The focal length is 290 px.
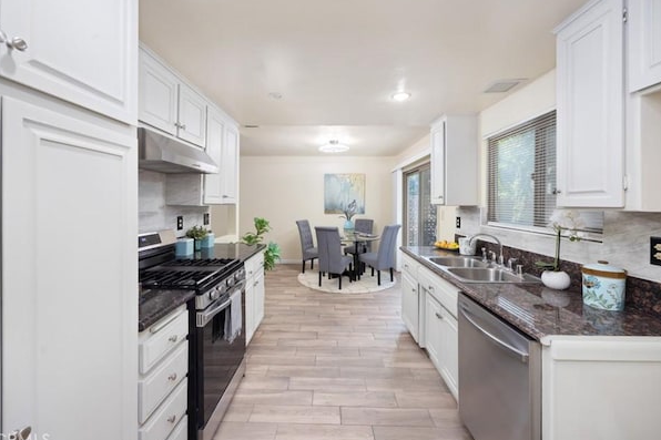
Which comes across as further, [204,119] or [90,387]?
[204,119]

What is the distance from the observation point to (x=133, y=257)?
1.06m

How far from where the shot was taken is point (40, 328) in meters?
0.72

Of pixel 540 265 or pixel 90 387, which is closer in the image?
pixel 90 387

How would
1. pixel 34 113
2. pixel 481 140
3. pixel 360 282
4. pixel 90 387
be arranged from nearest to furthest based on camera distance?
pixel 34 113, pixel 90 387, pixel 481 140, pixel 360 282

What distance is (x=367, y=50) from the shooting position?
5.65ft

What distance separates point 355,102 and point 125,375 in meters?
2.45

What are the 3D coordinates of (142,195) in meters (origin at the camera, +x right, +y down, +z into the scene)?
(-1.40, -0.18, 2.08)

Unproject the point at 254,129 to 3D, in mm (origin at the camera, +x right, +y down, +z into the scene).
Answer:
(-1095, -1302, 4027)

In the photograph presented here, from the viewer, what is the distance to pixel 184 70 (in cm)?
197

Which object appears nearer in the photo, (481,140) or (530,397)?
(530,397)

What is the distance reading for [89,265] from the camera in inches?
34.0

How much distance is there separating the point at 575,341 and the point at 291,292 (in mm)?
3739

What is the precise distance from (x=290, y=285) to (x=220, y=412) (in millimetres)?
3075

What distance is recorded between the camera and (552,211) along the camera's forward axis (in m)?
2.07

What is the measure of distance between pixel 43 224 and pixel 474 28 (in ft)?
6.55

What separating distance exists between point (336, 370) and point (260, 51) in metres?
2.44

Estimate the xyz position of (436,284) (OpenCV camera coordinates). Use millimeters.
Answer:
(803, 489, 2224)

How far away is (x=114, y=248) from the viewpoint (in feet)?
3.15

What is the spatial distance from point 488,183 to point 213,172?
2553 millimetres

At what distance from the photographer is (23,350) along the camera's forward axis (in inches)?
26.5

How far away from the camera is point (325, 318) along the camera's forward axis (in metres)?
3.48

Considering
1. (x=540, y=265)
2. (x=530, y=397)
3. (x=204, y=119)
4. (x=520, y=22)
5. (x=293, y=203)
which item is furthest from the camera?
(x=293, y=203)
